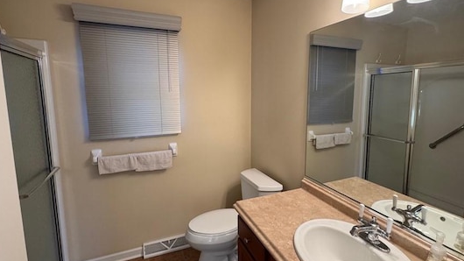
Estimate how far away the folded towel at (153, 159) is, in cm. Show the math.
Endpoints: (135, 163), (172, 159)
Actual size ≈ 31.7 cm
Size in the image = √((172 − 135)² + (163 − 159)²) = 37 px
Focal length ≈ 230 px
Depth = focal length × actual size ÷ size in the image = 230 × 31.7 ÷ 37 = 197.1 cm
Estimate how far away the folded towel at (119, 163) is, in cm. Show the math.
Endpoints: (97, 165), (135, 162)
Actual size ≈ 30.7 cm
Size in the image = √((135 − 97)² + (165 − 162)²) = 38 px
Depth = focal length × actual size ÷ size in the image = 230 × 30.7 ÷ 38 = 185.8 cm
